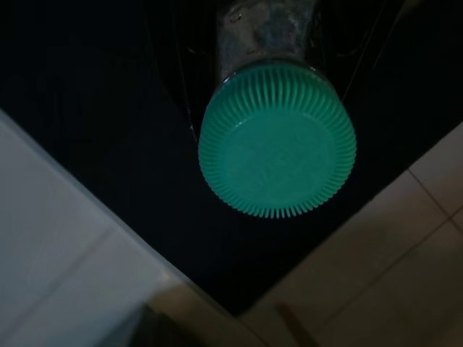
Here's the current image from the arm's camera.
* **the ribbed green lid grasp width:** 1.4 inches.
